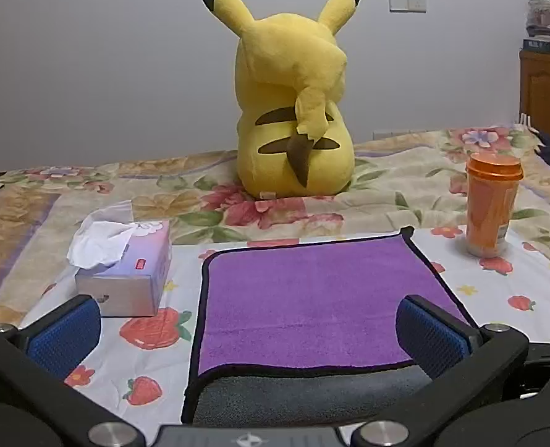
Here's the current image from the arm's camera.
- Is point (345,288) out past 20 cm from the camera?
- yes
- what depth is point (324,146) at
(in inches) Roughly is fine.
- 34 in
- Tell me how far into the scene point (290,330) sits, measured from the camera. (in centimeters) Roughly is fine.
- 48 cm
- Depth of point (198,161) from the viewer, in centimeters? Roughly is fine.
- 112 cm
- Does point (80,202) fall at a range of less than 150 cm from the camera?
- yes
